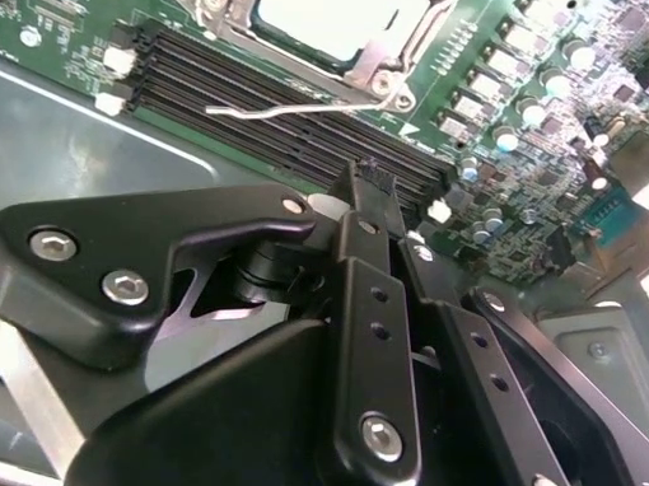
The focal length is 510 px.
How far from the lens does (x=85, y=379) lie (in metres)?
0.07

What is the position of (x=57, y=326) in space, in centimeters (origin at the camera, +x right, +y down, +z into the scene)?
(-3.7, 1.1, 6.9)

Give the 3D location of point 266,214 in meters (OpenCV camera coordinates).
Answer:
(-0.012, -0.006, 0.107)

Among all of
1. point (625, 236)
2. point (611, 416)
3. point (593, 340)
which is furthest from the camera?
point (625, 236)

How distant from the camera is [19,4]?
190 millimetres

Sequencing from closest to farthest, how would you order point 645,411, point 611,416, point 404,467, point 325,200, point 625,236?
point 404,467 < point 611,416 < point 325,200 < point 645,411 < point 625,236

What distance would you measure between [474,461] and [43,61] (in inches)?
8.64

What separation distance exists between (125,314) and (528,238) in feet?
0.71

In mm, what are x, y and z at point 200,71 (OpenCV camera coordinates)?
(-50, -69, 200)

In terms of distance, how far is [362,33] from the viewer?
0.18m

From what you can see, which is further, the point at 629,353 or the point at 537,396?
the point at 629,353

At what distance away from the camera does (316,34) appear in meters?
0.18

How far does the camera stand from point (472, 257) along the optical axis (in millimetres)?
258

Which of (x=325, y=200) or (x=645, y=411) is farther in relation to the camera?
(x=645, y=411)

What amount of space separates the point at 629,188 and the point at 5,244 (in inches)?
8.17

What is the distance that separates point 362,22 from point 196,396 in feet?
0.49

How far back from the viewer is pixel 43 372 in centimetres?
6.8

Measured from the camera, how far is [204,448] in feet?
0.20

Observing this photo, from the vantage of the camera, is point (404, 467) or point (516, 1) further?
point (516, 1)

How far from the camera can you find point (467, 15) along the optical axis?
179 mm

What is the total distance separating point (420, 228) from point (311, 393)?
0.511ft

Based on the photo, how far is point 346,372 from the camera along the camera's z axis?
73 millimetres

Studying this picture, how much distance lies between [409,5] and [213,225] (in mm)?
122
